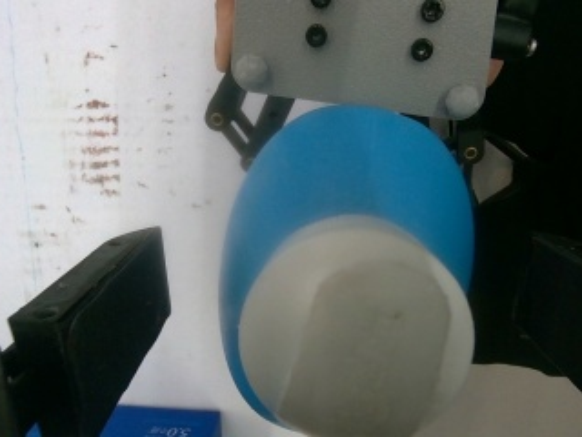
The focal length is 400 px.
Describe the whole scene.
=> A rounded blue object with a large, pale, round end sits in the middle, with black gripper jaws on either side. Behind it is a grey plate with dark screws and black linkages, with a bit of skin showing at its edges. The surface on the left is white with reddish-brown marks, the right side is mostly dark, and part of a blue printed item shows at the bottom left.
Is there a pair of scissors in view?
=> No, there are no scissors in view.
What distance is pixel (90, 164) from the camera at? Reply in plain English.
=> Somewhere near 15.4 inches.
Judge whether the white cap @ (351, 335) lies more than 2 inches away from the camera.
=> yes
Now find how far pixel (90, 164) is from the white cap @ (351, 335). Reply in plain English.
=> 15.3 inches
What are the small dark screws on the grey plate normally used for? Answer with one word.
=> Fastening
